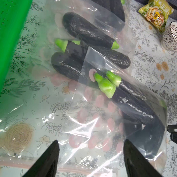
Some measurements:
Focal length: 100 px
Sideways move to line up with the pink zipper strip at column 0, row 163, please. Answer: 14.6 centimeters left.
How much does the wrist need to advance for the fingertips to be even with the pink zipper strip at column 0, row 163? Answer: 3.0 centimeters.
